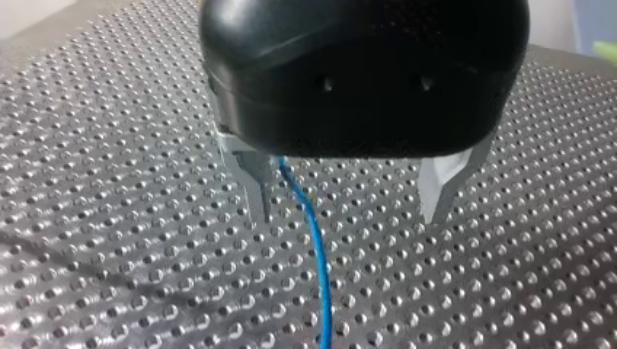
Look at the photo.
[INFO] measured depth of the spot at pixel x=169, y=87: 43.9 cm
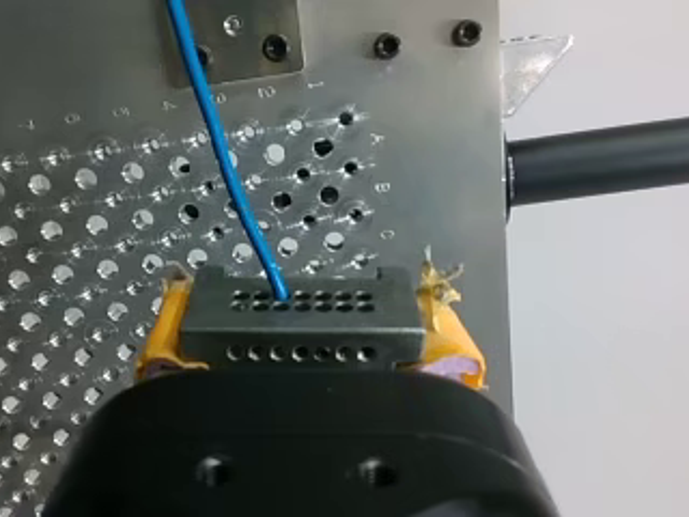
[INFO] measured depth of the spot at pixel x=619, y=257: 31.6 cm
